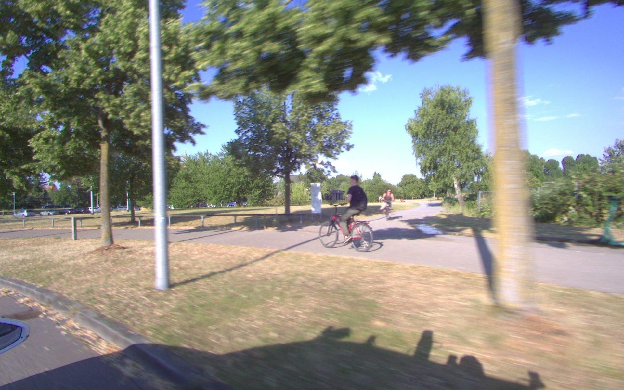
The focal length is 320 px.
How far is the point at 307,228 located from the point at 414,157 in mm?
19675

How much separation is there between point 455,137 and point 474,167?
3490 millimetres

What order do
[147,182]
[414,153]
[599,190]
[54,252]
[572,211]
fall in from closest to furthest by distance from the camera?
[54,252], [599,190], [572,211], [147,182], [414,153]

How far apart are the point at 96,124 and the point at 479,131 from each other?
103 feet

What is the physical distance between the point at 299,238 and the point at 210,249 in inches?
116

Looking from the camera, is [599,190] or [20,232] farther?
[20,232]

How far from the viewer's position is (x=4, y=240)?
14.0m

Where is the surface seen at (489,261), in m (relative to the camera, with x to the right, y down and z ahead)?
(3.65, 1.19, 6.56)

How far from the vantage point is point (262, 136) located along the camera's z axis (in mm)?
14618

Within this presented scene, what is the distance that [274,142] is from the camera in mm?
13712

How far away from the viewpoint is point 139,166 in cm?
1973

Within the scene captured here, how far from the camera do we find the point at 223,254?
8.59 m

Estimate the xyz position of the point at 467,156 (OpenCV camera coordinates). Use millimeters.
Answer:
(14370, -3984, 29564)

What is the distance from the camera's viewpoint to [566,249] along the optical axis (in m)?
7.46

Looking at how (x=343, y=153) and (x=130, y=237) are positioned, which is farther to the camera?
(x=343, y=153)

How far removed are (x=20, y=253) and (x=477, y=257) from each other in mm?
12961

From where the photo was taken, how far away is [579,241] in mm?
7884

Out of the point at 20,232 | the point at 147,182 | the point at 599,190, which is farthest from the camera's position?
the point at 147,182

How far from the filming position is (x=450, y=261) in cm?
671

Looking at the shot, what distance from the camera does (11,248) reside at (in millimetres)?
11423

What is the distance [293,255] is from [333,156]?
835 centimetres

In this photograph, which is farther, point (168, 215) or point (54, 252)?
point (54, 252)

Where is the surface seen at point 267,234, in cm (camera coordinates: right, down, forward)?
(-173, 126, 1241)
